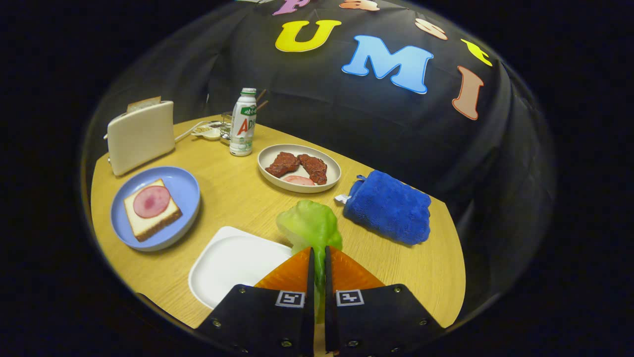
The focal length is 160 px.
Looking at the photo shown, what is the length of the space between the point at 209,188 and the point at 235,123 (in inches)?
7.67

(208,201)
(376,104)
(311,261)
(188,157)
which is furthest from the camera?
(376,104)

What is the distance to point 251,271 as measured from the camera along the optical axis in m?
0.160

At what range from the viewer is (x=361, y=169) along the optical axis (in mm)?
519

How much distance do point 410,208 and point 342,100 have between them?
53.8cm

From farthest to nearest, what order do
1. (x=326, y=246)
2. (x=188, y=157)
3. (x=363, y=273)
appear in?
(x=188, y=157)
(x=326, y=246)
(x=363, y=273)

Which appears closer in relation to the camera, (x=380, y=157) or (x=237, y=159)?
(x=237, y=159)

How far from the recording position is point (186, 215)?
0.177 meters

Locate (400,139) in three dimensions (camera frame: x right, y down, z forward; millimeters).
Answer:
(331, -215, 588)

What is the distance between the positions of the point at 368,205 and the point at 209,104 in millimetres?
1105

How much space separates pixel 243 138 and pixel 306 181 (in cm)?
20.9

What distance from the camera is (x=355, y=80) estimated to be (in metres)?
0.505

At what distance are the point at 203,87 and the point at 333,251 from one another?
1204mm

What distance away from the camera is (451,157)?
54.8 cm

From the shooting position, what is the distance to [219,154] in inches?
14.85

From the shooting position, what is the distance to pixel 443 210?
0.418 m

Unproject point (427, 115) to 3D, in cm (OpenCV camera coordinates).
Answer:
(43.1, -32.0, 49.1)

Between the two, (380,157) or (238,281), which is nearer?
(238,281)

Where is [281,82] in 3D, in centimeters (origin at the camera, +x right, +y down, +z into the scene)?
(-17.9, -52.9, 57.6)

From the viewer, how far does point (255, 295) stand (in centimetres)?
6.0

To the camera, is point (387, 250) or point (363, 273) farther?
point (387, 250)

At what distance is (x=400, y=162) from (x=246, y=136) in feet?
1.989

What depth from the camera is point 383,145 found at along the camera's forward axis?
24.61 inches
